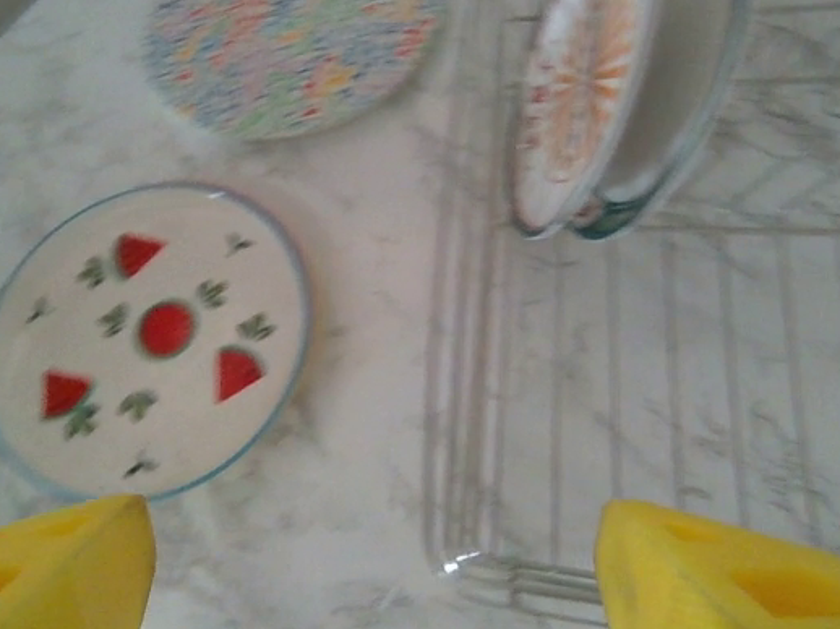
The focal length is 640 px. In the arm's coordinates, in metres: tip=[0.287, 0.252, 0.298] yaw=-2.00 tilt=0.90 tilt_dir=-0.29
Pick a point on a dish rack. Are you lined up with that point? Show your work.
Dish rack: at (693, 363)
Going straight down, the gripper lands at: (464, 582)
Error right in the picture: about 0.137 m
Error up in the picture: about 0.114 m
Picture right, in the arm's axes = (cos(yaw), sin(yaw)) = (cos(-2.00), sin(-2.00)) = (-0.416, -0.909)
Picture up, in the arm's axes = (-sin(yaw), cos(yaw)) = (0.909, -0.416)
Move = error right * picture right + error up * picture up = 0.137 * (-0.416, -0.909) + 0.114 * (0.909, -0.416) = (0.047, -0.172) m
New position = tip + move = (0.287, 0.252) + (0.047, -0.172) = (0.334, 0.080) m
Distance to move = sqrt(0.047^2 + (-0.172)^2) = 0.178 m
Lined up (within 0.02 m)? 0.178 >= 0.02, so no
